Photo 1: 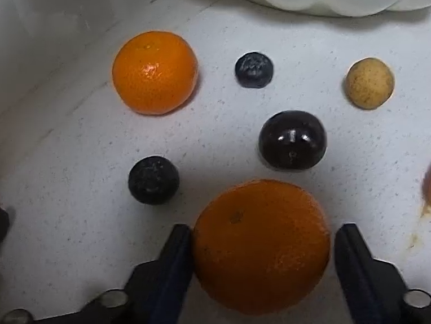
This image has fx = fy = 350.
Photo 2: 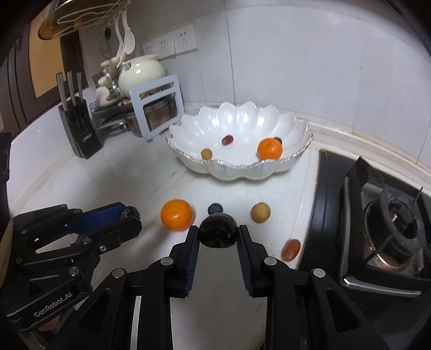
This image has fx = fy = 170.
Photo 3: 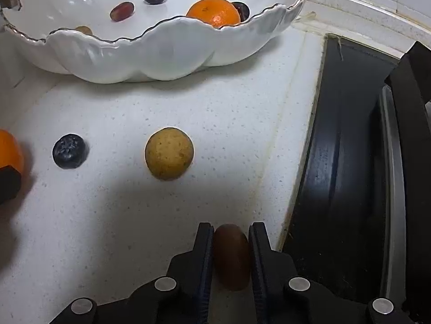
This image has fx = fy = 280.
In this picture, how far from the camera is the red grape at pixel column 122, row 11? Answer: 10.1 inches.
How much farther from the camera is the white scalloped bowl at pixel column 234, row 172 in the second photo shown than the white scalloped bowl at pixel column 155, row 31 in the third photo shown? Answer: 4.0 inches.
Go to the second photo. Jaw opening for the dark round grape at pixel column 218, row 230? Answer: 1.1 inches.
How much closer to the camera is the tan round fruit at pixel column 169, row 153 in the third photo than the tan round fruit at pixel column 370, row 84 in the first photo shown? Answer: 1.3 inches.
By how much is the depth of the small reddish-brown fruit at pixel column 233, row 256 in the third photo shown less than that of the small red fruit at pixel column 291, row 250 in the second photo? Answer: 2.4 inches.
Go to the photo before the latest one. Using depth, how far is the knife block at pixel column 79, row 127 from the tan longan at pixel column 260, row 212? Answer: 23.8 inches.
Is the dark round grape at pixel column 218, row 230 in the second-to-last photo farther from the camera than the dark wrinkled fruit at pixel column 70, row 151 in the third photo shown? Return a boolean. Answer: False
